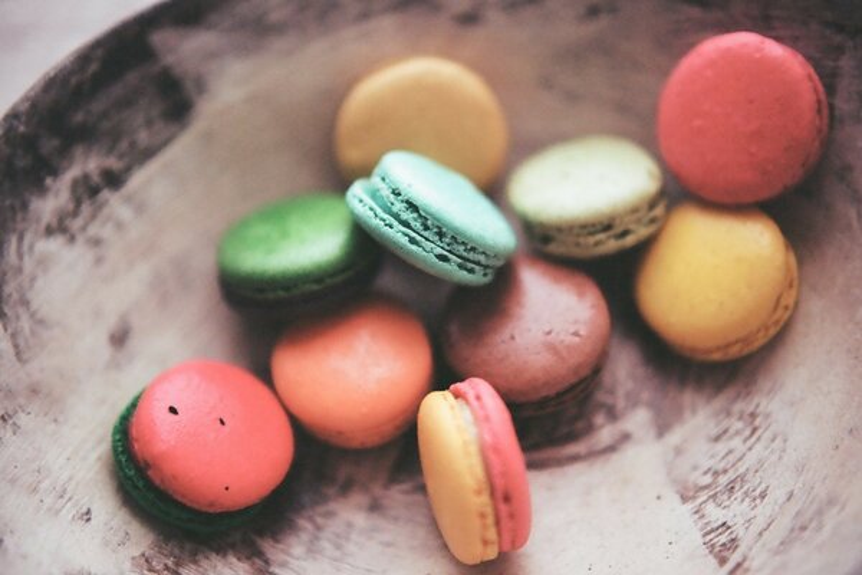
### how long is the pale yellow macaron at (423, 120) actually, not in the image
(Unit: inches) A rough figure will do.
2 inches

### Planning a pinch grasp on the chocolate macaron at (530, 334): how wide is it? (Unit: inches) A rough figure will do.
2 inches

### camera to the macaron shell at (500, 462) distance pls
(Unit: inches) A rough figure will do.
11 inches

